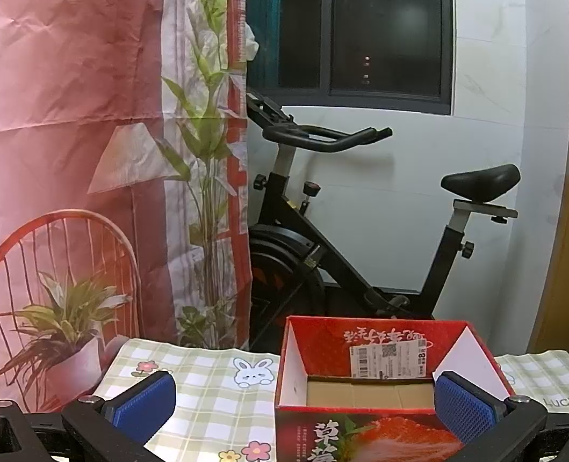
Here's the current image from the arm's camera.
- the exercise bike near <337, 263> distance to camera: 1318 millimeters
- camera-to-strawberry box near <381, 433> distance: 415 millimeters
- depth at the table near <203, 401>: 608 millimeters
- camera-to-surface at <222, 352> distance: 763 millimeters
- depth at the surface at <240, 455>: 492 millimeters
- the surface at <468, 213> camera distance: 1123 millimeters
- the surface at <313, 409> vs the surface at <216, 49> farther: the surface at <216, 49>
